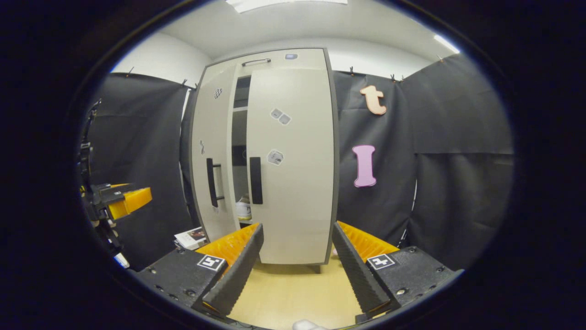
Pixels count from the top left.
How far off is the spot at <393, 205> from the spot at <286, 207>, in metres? 0.902 metres
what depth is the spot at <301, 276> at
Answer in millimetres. 476 millimetres
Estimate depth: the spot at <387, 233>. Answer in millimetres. 903 millimetres
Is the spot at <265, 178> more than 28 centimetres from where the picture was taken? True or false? True
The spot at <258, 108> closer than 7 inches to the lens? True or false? False
